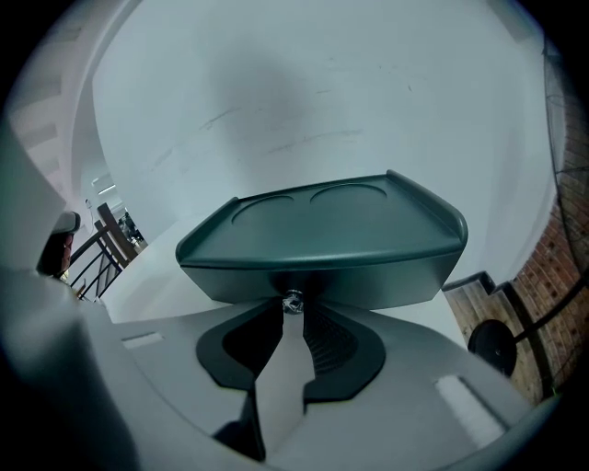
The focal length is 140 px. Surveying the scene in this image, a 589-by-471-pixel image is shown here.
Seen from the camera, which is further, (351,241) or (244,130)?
(244,130)

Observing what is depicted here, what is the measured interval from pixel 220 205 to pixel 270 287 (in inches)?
18.67

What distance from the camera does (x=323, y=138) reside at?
323 mm

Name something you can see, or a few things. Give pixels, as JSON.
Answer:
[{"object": "small metal knob", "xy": [292, 299]}]

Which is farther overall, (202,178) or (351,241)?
(202,178)

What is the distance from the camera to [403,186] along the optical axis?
0.13 meters

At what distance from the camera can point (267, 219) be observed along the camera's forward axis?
14.4 cm

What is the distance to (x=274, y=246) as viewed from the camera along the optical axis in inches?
4.54

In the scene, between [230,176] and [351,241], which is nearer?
[351,241]

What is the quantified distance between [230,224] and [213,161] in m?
0.38

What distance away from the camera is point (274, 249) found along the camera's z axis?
0.371ft

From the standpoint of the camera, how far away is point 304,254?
4.09 inches

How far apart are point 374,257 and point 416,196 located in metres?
0.09

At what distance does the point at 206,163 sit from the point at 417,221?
0.55 meters

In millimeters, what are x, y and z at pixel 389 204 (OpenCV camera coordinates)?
(92, -28, 120)

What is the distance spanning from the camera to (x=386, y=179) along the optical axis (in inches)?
5.94

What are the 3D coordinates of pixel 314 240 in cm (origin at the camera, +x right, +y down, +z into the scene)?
(1.5, 0.6, 11.1)

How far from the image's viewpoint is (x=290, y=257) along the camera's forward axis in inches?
4.12
